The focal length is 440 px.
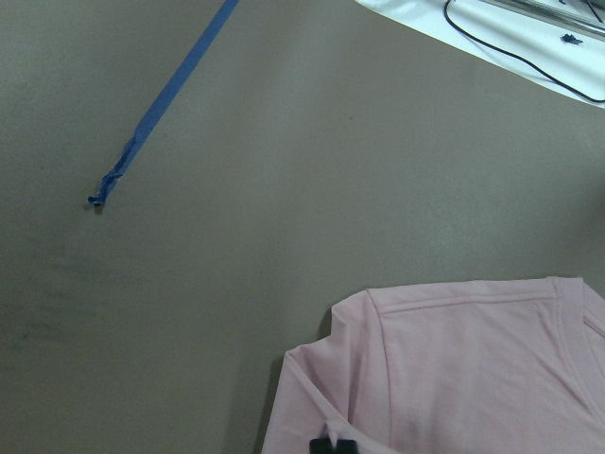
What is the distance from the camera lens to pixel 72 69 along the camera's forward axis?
0.291m

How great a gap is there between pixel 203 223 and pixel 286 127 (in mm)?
93

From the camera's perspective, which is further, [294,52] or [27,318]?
[294,52]

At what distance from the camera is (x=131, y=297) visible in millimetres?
240

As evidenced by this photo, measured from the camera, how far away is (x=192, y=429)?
0.723 feet

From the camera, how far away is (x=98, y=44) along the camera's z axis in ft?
0.996

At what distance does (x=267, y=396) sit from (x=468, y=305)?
0.137 metres

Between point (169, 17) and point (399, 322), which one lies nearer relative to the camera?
point (399, 322)

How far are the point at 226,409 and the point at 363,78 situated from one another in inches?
9.93

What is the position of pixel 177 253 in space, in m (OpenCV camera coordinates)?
(-0.073, 0.014, 0.255)

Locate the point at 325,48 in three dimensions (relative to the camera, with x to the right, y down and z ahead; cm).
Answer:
(1.8, -14.1, 34.3)

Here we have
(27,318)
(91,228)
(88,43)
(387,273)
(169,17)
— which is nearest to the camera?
(27,318)

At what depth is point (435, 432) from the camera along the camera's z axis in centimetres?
24.2

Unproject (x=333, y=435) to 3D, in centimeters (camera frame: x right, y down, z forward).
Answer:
(1.5, 10.2, 21.8)

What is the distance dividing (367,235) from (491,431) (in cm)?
13.3

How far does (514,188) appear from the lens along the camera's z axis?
324mm

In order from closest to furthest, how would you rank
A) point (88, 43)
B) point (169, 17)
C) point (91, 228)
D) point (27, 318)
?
point (27, 318), point (91, 228), point (88, 43), point (169, 17)

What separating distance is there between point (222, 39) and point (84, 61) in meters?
0.097

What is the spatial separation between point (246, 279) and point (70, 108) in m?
0.158

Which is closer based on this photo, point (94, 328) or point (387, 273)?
point (94, 328)

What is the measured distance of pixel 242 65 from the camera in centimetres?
32.1

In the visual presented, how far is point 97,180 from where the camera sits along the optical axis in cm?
26.4

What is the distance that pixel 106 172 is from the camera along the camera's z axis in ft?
0.875
